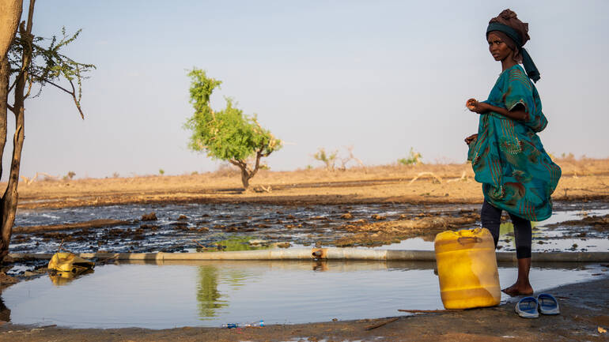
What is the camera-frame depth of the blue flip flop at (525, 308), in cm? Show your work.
Edge pixels: (514, 307), (538, 307)
Actual span across the view ≈ 15.4 cm
Apparent span = 538 - 514 = 24 px
Focal length ≈ 590 px
Depth = focal length × actual span / apparent span = 590 × 15.4 / 24 = 378.6 cm
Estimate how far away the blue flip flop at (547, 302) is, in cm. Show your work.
Edge pixels: (538, 304), (558, 304)
Actual span across the view ≈ 13.8 cm
Apparent span = 558 - 538 = 20 px
Depth = focal length × actual span / apparent span = 590 × 13.8 / 20 = 407.1 cm
